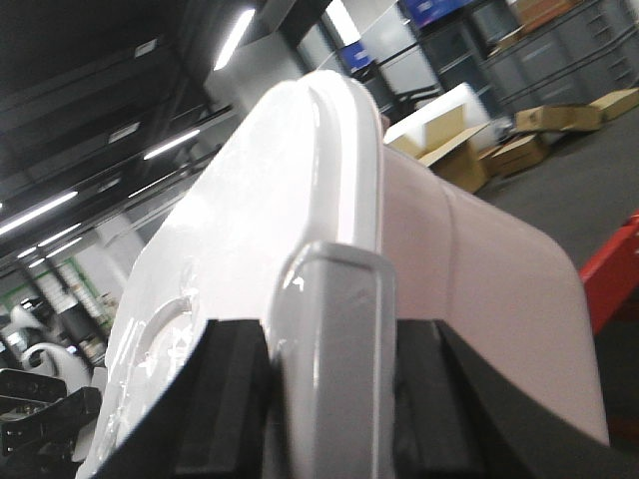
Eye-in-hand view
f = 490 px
Q: Does the point at (465,369) sit beyond the 20 centimeters mark from the camera?
A: no
Q: Depth reading at the point at (235,262)?
A: 16.8 centimeters
Q: distance camera the point at (357,148)
A: 13.6 centimeters
Q: Which is the more distant of the point at (523,258) and the point at (301,153)?
A: the point at (523,258)
